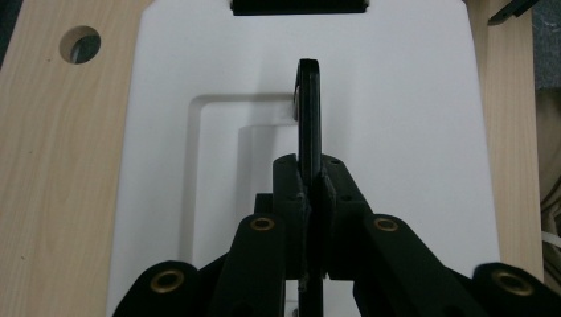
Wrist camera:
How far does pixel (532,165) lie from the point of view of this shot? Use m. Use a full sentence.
The range from the camera to pixel (532,165) is 0.294 m.
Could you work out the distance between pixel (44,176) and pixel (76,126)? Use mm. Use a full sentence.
Measured in 3D, the distance from pixel (44,176) to pixel (76,126) is 63 mm.
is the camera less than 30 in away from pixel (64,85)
Yes
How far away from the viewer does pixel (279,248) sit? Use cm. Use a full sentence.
The depth of pixel (279,248) is 6.4 cm.
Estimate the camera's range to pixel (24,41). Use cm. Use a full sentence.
Pixel (24,41) is at a depth of 34.2 cm.
